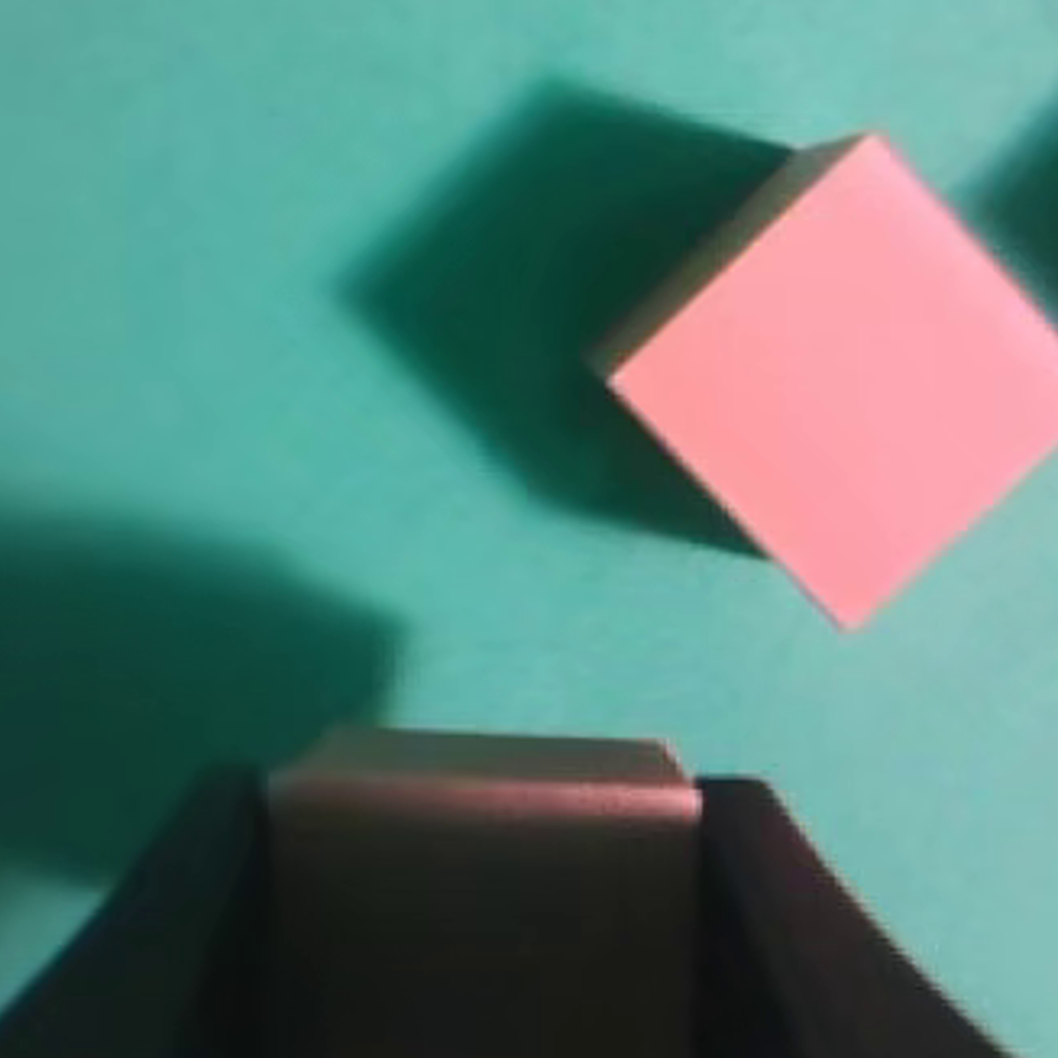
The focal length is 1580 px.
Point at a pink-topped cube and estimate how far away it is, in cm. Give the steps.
Pixel: (855, 380)
Edge pixels: (716, 497), (981, 249)
Size in the image = sqrt((981 - 716)**2 + (497 - 249)**2) = 363 px
Physical size ~ 3.0 cm
Distance = focal length * physical size / size in the image = 1580 * 3.0 / 363 = 13.1 cm
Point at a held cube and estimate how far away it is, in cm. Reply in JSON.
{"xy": [477, 969], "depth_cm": 10.9}
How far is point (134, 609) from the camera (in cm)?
16.5
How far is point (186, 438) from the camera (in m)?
0.163
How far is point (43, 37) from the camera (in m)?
0.160
